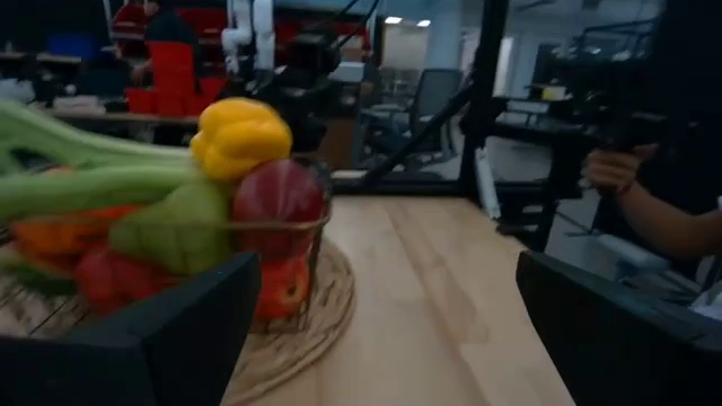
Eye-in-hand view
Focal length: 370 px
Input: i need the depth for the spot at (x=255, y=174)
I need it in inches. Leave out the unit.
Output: 11.9
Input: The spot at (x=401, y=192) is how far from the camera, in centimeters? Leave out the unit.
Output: 77.3
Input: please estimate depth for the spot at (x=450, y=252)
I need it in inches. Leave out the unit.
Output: 21.6
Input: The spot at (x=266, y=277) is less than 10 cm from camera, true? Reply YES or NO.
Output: NO
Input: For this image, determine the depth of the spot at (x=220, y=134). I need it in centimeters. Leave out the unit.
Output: 31.2
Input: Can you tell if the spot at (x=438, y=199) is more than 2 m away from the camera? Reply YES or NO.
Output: NO
